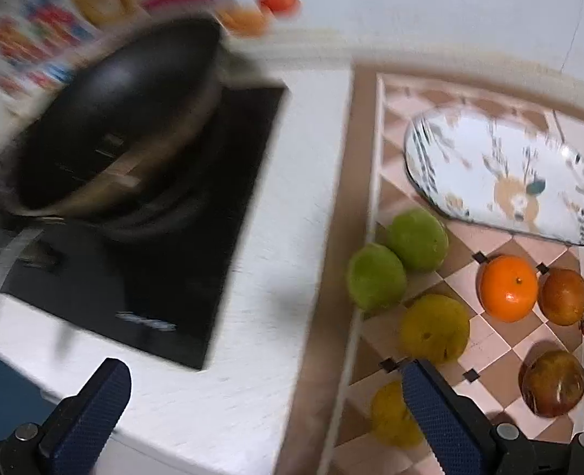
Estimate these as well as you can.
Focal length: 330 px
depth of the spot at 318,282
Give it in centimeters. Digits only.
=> 32.9
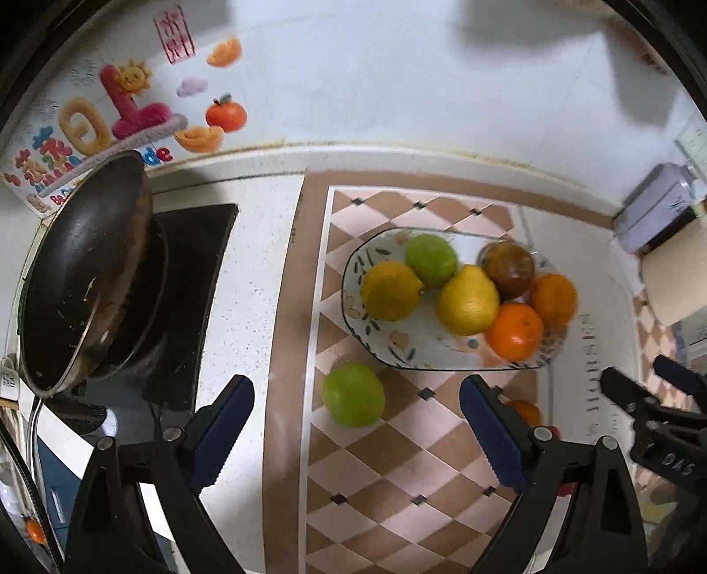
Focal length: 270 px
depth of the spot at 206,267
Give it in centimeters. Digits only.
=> 31.5
